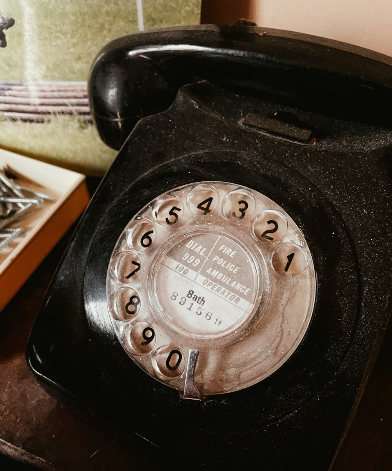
Prompt: Judging from the image, how far is the clear plastic dial at x=210, y=287 from the dial finger hole at x=168, y=362? Round it.
Response: 3 cm.

Prompt: Find the depth of the spot at x=383, y=311. Round it.
Response: 20 cm.

Prompt: Looking at this photo, what's the depth of the clear plastic dial at x=210, y=287? Round it.
Response: 21 cm.

Prompt: Work out whether the spot at x=9, y=331 or the dial finger hole at x=168, y=362 is the more distant one.
Response: The spot at x=9, y=331.

Prompt: What's the camera's distance to the spot at x=297, y=400? Round it.
Response: 20 cm.

Prompt: Along the viewing direction, how far away is the spot at x=390, y=97? Round it.
Response: 21 cm.

Prompt: Distance, the spot at x=297, y=400 to the spot at x=390, y=97? Round it.
Response: 11 cm.

